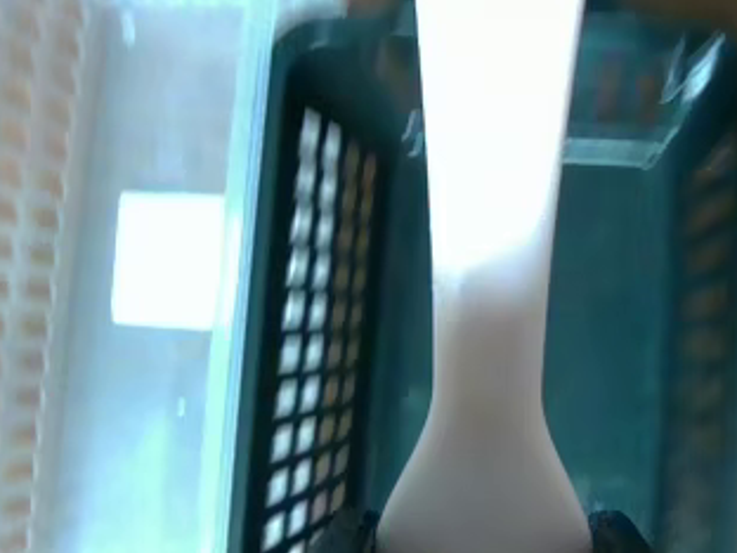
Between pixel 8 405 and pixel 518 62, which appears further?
pixel 8 405

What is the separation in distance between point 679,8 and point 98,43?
22.1cm

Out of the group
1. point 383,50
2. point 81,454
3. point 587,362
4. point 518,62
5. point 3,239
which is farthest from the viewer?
point 81,454

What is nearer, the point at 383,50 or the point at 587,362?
the point at 383,50

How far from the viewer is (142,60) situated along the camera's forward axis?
31.2 centimetres

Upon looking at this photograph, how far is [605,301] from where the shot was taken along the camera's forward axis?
255mm

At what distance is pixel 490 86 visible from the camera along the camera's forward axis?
80 mm

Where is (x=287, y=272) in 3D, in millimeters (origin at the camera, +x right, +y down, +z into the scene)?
(-21, -1, 211)

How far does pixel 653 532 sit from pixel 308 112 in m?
0.175

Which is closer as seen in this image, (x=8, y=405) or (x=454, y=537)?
(x=454, y=537)

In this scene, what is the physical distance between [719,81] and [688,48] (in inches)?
0.64

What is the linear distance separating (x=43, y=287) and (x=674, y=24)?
0.785 feet

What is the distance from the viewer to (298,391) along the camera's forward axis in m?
0.222

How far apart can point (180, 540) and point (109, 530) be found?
2.9 cm

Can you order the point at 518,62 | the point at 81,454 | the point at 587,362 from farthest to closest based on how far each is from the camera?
1. the point at 81,454
2. the point at 587,362
3. the point at 518,62

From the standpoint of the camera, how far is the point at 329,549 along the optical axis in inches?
3.42

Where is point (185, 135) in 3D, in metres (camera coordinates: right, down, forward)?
(-0.068, -0.053, 0.305)

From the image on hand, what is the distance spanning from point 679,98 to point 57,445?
0.845ft

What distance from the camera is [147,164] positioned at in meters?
0.308

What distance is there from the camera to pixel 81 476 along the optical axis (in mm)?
308

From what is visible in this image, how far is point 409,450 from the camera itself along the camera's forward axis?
0.888ft

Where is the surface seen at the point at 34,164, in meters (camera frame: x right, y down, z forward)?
(-0.120, -0.041, 0.300)

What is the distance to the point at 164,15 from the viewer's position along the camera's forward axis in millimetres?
310
